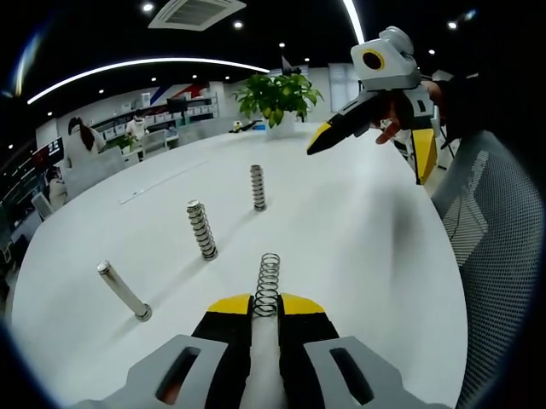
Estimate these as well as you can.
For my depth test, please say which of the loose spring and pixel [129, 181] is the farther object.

Pixel [129, 181].

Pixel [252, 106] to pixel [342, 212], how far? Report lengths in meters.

About 0.725 m.

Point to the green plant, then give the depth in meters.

[275, 95], 0.650 m

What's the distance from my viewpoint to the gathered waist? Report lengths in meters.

Not in view.

